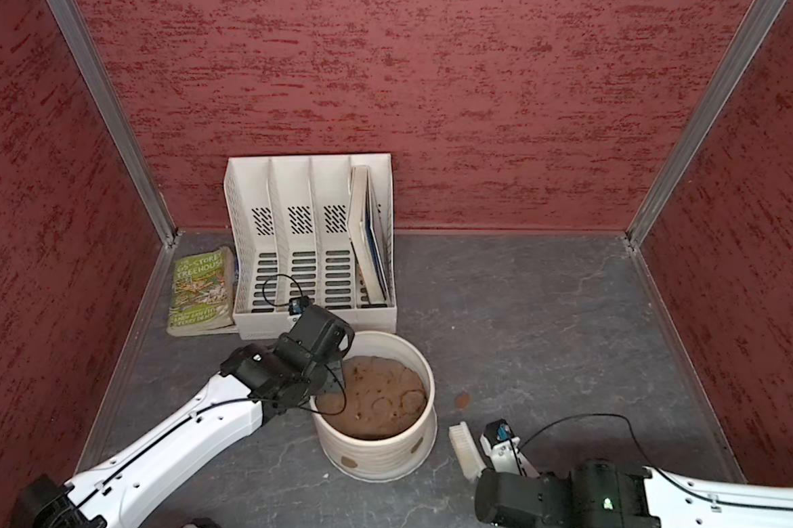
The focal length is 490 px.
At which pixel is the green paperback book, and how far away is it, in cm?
(200, 302), 104.8 cm
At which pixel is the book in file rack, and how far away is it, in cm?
(370, 221), 90.6 cm
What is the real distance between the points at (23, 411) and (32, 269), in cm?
22.4
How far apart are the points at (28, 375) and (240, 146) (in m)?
0.59
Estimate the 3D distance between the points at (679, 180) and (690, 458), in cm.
60.2
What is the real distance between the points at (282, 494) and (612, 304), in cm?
80.3
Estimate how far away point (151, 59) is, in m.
0.93
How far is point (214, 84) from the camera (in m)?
0.97
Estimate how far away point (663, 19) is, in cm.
87.2
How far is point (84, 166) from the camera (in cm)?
93.2
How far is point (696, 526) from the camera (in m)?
0.46
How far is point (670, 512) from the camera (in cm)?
46.6
